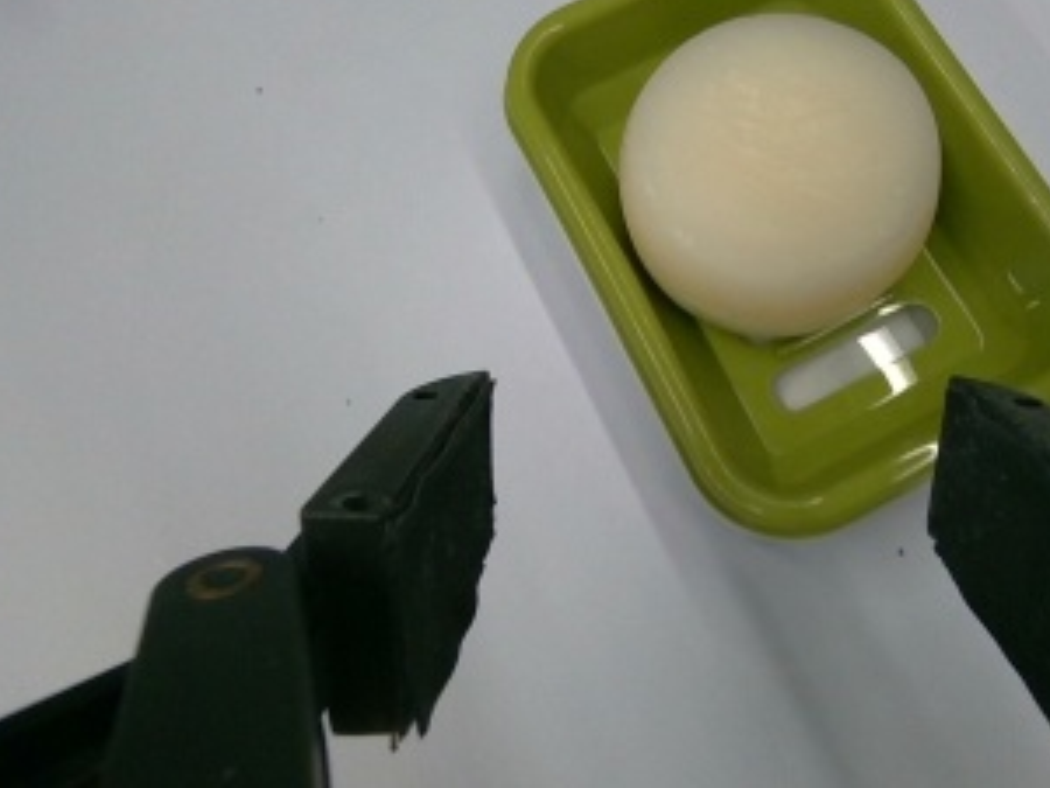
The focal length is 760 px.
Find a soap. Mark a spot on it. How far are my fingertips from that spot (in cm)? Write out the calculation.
Where the fingertips would meet: at (699, 411), depth ~ 11.2 cm
Soap: at (775, 176), depth ~ 14.7 cm
Forward = object depth - fingertip depth = 14.7 - 11.2 = 3.5 cm
Right of the fingertips ~ 1.7 cm
Down from the fingertips ~ -4.3 cm
Straight-line distance = sqrt(forward**2 + right**2 + down**2) = sqrt(3.5**2 + 1.7**2 + (-4.3)**2) = 5.8 cm
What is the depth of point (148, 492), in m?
0.189
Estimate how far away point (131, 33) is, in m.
0.224
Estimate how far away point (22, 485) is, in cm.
19.1
